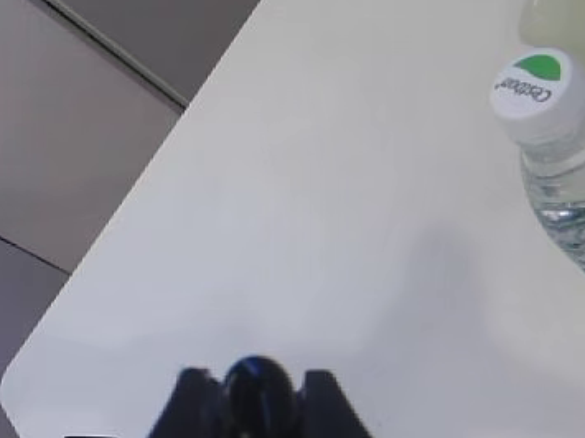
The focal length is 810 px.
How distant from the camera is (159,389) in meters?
0.637

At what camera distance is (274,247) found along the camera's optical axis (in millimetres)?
630

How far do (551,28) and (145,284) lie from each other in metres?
0.406

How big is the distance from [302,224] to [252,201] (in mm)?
72

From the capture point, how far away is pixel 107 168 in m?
1.428

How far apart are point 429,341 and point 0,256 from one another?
115.3cm

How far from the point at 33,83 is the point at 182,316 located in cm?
76.2

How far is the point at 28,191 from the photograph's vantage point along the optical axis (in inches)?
55.19

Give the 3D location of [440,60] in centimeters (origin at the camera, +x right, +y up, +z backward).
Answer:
(11.0, 11.9, -61.0)

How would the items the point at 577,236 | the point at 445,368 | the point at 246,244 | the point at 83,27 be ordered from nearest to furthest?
1. the point at 577,236
2. the point at 445,368
3. the point at 246,244
4. the point at 83,27

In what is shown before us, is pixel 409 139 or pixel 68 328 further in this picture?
pixel 68 328

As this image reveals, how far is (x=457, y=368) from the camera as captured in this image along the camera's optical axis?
1.546ft

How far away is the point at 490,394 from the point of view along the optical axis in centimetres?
45.0

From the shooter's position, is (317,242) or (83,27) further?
(83,27)

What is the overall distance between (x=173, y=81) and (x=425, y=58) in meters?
0.839

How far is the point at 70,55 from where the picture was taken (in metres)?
1.283

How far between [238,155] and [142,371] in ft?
0.681

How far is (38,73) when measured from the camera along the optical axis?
1.280 metres

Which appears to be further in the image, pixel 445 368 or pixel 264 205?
pixel 264 205

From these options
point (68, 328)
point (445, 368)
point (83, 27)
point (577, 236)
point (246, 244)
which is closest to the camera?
point (577, 236)

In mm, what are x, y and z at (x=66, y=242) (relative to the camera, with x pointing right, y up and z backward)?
(-423, -45, -1499)

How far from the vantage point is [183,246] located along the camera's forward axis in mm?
714

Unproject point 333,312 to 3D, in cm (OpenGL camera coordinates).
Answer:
(2.8, -6.4, -55.6)
